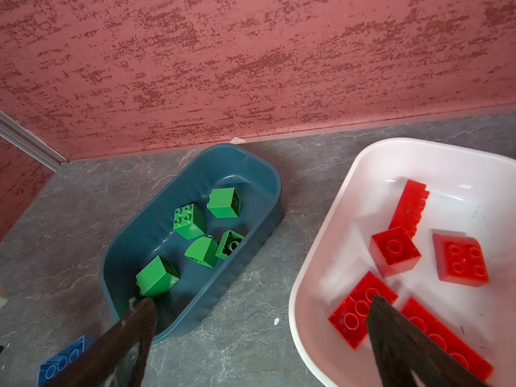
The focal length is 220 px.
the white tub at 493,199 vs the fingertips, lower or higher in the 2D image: higher
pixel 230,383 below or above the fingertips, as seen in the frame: below
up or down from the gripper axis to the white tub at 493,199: down
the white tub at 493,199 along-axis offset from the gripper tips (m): 0.134
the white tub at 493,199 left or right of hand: right
